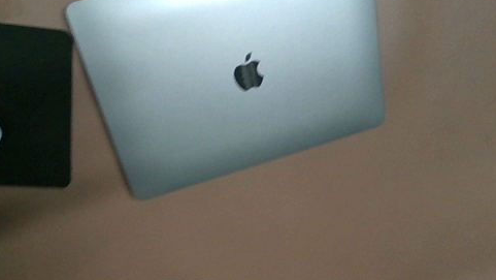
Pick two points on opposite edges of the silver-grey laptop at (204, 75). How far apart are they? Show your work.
Real span ≈ 30.2 cm
Opposite edges: (99, 103), (376, 30)
Apparent span = √((376 − 99)² + (103 − 30)²) = 286 px
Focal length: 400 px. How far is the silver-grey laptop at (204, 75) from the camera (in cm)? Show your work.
Distance = focal length × real span / apparent span = 400 × 30.2 / 286 = 42.2 cm
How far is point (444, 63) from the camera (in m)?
0.465
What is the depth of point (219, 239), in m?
0.485
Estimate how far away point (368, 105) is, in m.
0.459
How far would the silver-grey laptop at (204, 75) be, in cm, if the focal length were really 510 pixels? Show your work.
Distance = focal length × real span / apparent span = 510 × 30.2 / 286 = 53.9 cm
